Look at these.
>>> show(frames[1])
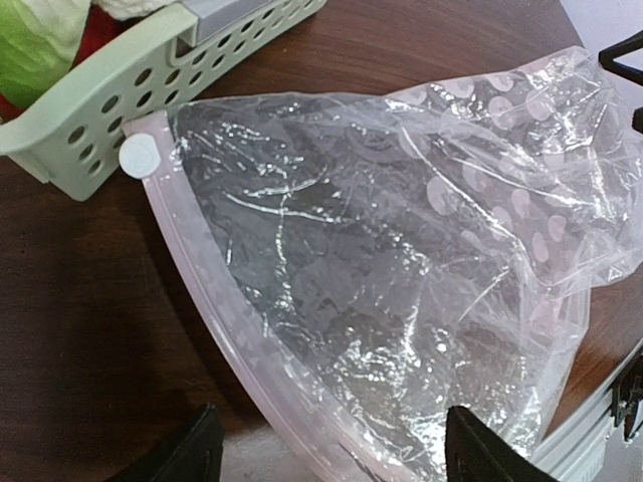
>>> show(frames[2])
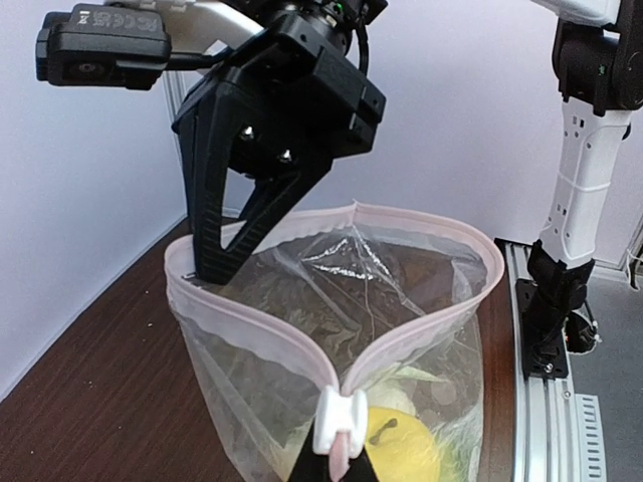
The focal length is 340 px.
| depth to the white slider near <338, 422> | 8 cm |
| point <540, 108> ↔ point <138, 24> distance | 59 cm |
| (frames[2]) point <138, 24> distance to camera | 9 cm |
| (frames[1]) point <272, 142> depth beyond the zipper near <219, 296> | 5 cm |
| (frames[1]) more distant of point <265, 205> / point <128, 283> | Point <265, 205> |
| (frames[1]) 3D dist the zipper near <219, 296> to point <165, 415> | 7 cm |
